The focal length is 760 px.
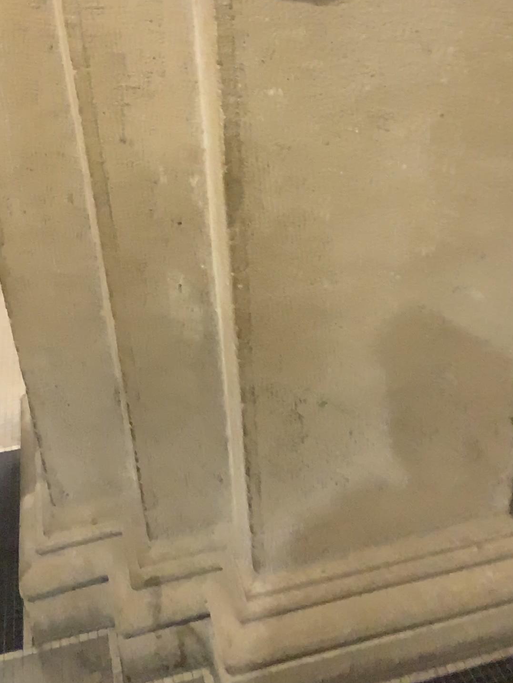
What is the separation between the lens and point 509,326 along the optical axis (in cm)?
133

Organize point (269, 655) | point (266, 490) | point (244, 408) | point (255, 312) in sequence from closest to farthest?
1. point (255, 312)
2. point (244, 408)
3. point (266, 490)
4. point (269, 655)

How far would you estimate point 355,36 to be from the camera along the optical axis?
1.01 meters

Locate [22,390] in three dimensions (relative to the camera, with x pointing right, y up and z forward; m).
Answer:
(-0.62, -0.13, 2.03)

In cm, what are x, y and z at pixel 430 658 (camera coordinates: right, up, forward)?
(36, -65, 160)

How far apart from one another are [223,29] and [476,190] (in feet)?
1.55

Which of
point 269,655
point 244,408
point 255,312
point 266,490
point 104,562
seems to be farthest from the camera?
point 104,562

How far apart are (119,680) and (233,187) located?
3.57ft

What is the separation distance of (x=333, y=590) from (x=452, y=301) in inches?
24.5

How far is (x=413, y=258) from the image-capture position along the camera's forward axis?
1210mm

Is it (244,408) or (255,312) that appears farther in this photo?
(244,408)

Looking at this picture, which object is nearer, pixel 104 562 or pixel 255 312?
pixel 255 312

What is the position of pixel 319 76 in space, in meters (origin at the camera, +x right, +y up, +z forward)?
(0.09, 0.36, 1.02)

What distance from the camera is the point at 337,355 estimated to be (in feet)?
4.16

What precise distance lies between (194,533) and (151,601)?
16 centimetres

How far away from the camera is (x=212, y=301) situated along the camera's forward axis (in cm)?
131

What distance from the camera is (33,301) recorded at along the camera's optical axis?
4.53ft

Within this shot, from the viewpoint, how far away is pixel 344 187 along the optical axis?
3.67ft

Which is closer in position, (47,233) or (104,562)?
(47,233)

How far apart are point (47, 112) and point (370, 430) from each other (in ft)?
2.55

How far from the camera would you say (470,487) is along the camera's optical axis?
1.52m

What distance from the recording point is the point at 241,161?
3.48ft

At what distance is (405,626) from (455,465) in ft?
1.13
